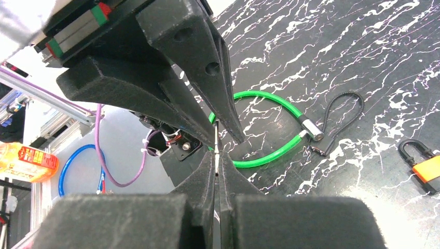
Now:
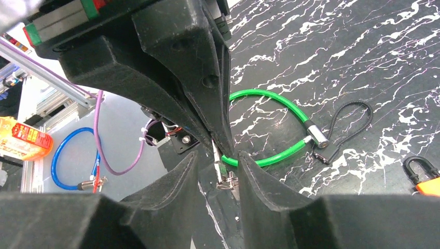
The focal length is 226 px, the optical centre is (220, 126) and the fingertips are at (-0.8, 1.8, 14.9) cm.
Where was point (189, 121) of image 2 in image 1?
[182, 120]
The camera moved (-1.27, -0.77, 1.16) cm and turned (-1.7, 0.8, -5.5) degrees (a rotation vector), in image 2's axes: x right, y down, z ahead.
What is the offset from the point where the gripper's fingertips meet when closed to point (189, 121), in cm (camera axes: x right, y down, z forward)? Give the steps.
Same point in image 1: (182, 120)
Lens distortion: small
Corrected for the turn = (182, 120) rotated by (1.7, -0.8, 5.5) degrees = (180, 109)
Parallax in y = 109 - 121 = -12 px
Pixels from centre = 109 - 126 = -17 px
Depth = (focal length * move down - pixels from centre * move ahead) / parallax = (226 * (-0.77) - (-17) * 1.16) / (-12) = (-174.02 - (-19.72)) / (-12) = -154.3 / (-12) = 12.9 cm
Right of the camera = (x - centre x) * depth / focal length = (189 - 220) * 12.9 / 226 = -1.8 cm
Down from the camera = (y - centre y) * depth / focal length = (121 - 126) * 12.9 / 226 = -0.3 cm
From the fingertips = (right, down, depth) - fingertips = (-1.8, -0.3, 12.9) - (-0.8, 1.8, 14.9) = (-1.0, -2.1, -2.0) cm
Would the fingertips close on that exact spot? no
